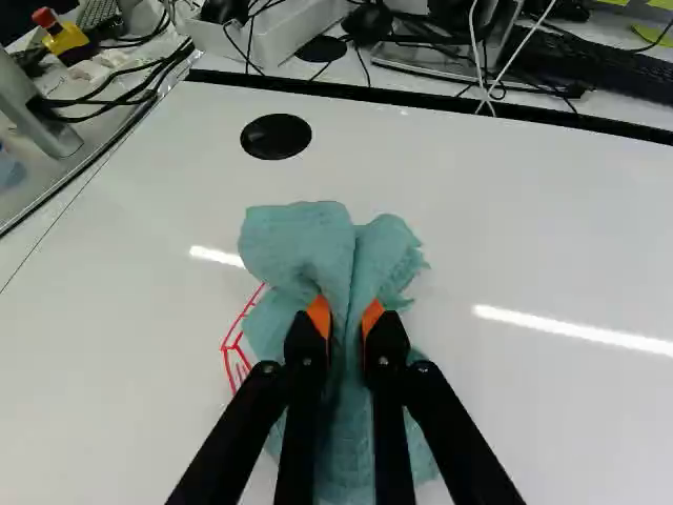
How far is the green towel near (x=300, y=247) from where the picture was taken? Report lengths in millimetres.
153 millimetres, roughly.

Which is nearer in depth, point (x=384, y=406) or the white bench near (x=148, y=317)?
Point (x=384, y=406) sits closer.

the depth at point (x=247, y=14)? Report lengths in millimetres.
346 millimetres from the camera.

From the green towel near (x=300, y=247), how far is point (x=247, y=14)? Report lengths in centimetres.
About 40.8 centimetres.

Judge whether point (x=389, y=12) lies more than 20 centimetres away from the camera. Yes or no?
Yes

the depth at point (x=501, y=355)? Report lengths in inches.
The camera is 7.4 inches from point (x=501, y=355).

